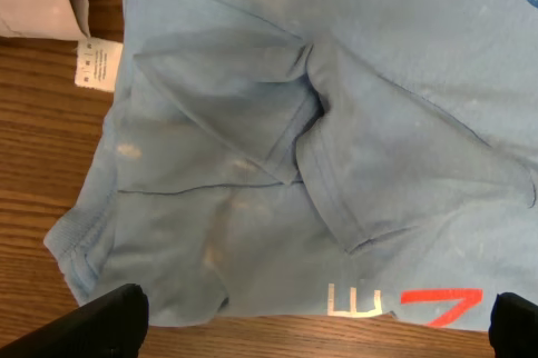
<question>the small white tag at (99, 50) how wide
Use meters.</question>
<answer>About 0.02 m.</answer>
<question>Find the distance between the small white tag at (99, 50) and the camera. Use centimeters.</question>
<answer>It's roughly 19 cm from the lens.</answer>
